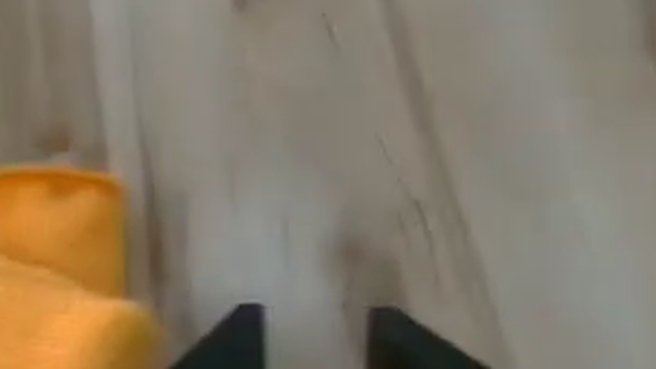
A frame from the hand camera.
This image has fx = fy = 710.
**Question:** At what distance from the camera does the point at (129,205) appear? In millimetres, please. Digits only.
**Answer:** 193

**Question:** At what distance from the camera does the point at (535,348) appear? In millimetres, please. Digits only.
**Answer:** 183

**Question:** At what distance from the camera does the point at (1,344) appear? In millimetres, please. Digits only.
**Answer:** 143

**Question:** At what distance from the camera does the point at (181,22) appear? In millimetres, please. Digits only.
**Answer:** 217

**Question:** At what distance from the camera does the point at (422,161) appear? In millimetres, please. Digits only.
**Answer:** 202

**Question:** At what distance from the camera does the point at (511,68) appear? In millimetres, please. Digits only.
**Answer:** 214

